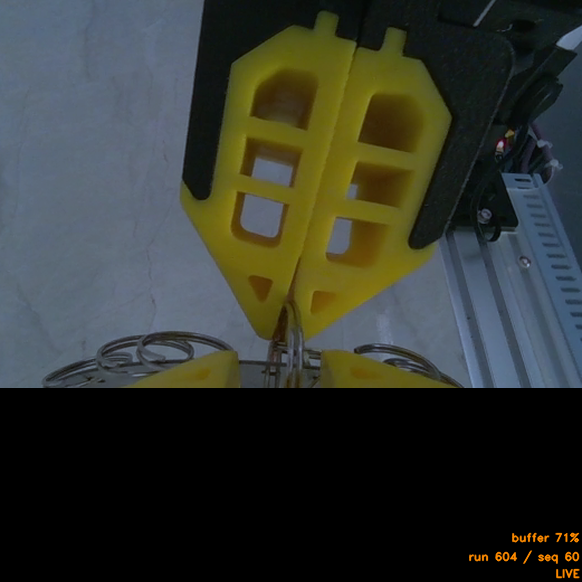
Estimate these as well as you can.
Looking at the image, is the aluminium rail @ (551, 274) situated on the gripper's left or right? right
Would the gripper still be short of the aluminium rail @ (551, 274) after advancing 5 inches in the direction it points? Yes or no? Yes.
